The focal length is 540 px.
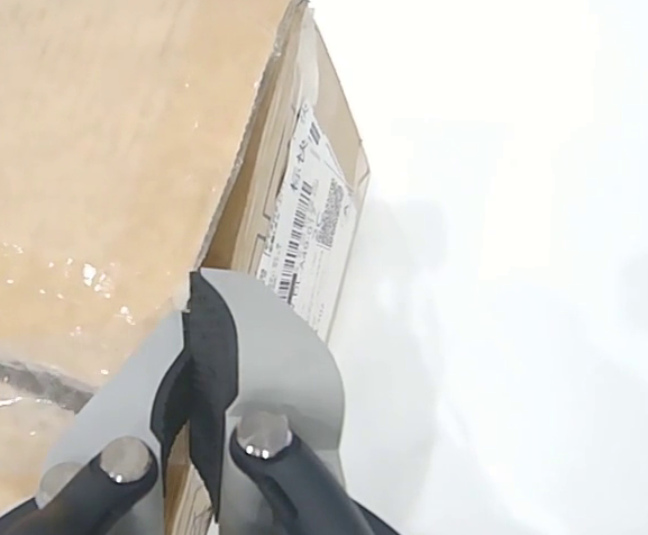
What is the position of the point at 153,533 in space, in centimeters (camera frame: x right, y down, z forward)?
(-2.7, 4.3, 8.1)

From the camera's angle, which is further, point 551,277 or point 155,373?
point 551,277

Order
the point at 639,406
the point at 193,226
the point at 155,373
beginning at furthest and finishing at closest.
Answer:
the point at 639,406 > the point at 193,226 > the point at 155,373

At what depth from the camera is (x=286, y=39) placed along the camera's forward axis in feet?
0.496

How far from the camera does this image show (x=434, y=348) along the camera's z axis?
29.1 centimetres

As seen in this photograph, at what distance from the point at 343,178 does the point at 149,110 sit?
0.104 metres

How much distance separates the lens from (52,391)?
13.1cm

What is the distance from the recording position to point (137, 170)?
0.144 meters

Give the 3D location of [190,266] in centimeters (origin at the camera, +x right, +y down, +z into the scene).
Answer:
(-3.4, 0.1, 13.3)

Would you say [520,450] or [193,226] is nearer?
[193,226]

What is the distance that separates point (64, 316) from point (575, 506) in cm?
24.8

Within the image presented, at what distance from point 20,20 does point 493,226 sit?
232 millimetres

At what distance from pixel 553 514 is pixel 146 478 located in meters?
0.250

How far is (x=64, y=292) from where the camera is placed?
138 millimetres

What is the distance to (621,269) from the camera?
0.278 metres

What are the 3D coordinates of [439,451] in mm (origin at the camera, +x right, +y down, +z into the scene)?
(56, 94, 284)

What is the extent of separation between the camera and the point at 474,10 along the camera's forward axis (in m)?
0.304

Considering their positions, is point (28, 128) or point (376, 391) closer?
point (28, 128)

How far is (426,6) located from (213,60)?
0.201 metres

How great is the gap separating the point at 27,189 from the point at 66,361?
2.21 inches

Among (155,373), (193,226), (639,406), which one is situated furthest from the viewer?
(639,406)

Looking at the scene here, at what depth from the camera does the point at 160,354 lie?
10.1cm

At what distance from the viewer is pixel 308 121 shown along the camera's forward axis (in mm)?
178
